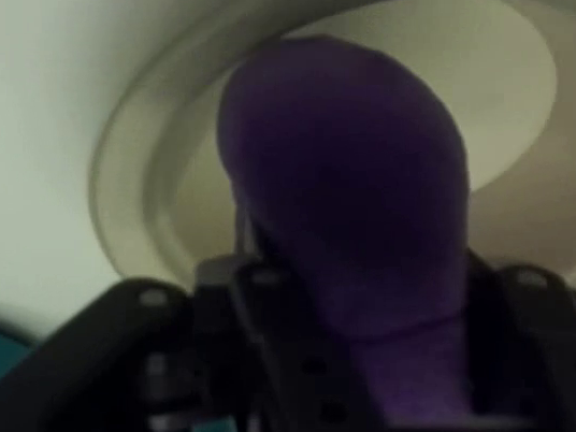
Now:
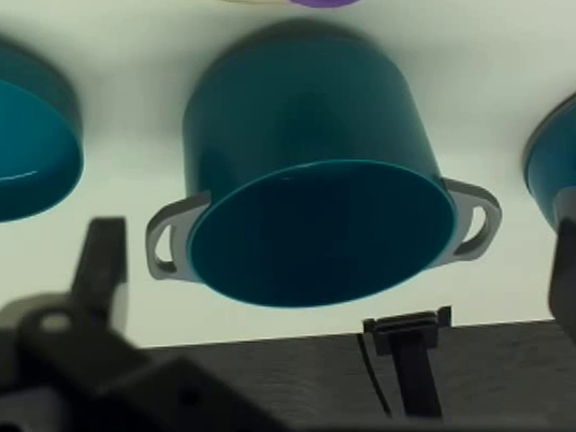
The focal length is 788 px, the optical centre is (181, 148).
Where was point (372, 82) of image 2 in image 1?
out of view
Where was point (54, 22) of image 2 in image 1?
[52, 314]
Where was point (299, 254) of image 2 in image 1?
out of view
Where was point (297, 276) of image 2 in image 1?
out of view
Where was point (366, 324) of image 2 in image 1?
out of view
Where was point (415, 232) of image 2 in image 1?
out of view
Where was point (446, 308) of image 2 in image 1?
out of view
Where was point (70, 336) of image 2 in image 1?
on the gripper
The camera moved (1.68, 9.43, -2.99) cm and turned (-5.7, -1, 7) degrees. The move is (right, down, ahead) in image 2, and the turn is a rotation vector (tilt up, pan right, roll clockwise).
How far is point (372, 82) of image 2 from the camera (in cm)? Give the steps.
Match in image 1: out of view, so can't triangulate
Depth: about 33.3 cm
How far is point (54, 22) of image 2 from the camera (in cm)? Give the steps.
Match in image 1: (52, 314)
Lens distortion: small
Corrected for the turn = (52, 314) rotated by (5.7, 1, -7) degrees = (84, 247)
Shift in y = 247 - 22 = 225 px
Pixels from centre = 247 - 148 = 99 px
Depth = (focal length * move down - pixels from centre * move ahead) / shift = (788 * 9.43 - 99 * (-2.99)) / 225 = (7430.84 - (-296.01)) / 225 = 7726.85 / 225 = 34.3 cm
